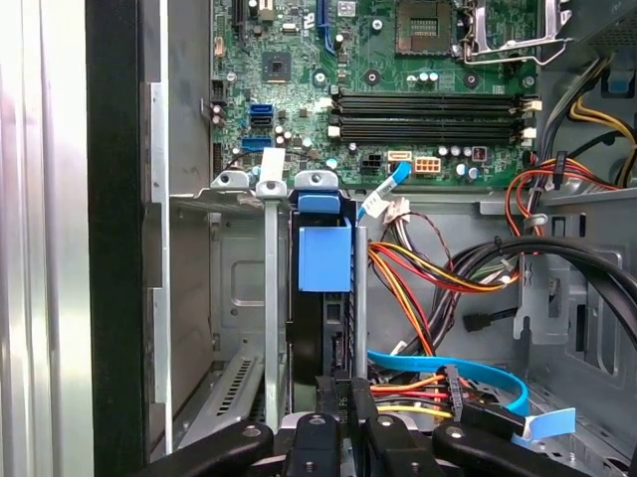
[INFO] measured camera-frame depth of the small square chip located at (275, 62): 0.29 m.
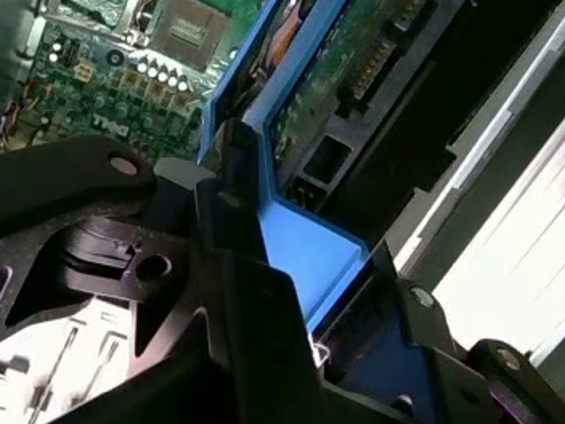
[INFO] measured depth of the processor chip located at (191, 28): 0.42 m.
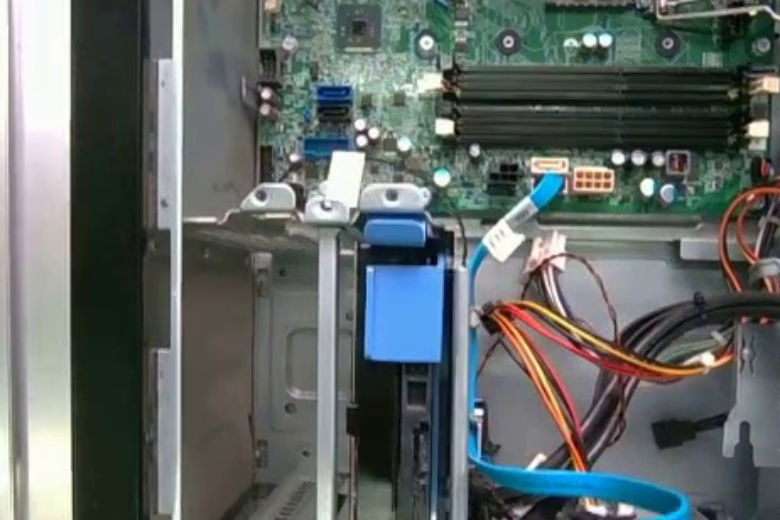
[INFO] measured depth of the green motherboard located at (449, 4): 0.32 m.
